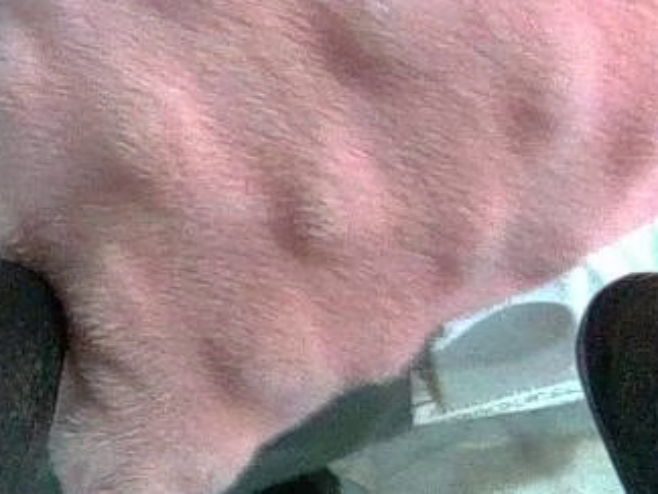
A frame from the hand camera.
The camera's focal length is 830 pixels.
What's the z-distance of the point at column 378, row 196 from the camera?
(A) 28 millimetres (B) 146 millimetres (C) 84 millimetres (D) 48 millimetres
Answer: (C)
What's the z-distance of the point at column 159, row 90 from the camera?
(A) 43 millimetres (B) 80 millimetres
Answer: (B)
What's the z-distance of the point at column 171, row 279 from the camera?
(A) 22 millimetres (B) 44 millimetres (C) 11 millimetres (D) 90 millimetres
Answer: (D)
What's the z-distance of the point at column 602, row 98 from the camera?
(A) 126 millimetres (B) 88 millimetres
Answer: (B)
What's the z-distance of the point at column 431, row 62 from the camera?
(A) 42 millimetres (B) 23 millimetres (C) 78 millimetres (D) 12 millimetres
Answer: (C)
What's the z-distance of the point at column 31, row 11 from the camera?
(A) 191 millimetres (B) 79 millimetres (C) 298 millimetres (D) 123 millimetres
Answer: (B)
